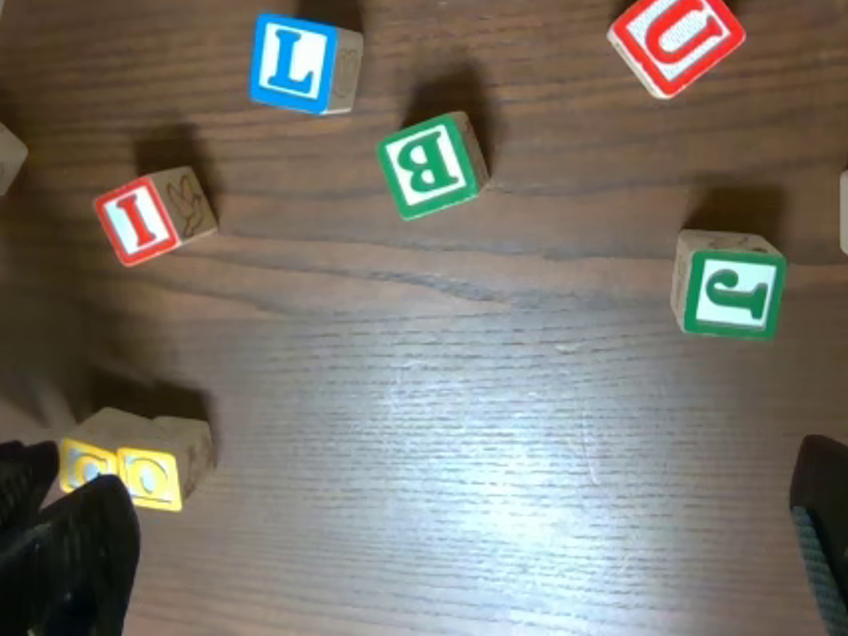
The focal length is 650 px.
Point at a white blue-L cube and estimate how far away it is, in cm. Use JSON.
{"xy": [308, 54], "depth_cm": 22.4}
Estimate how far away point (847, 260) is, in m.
0.234
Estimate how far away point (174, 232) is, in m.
0.253
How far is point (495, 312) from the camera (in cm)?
26.7
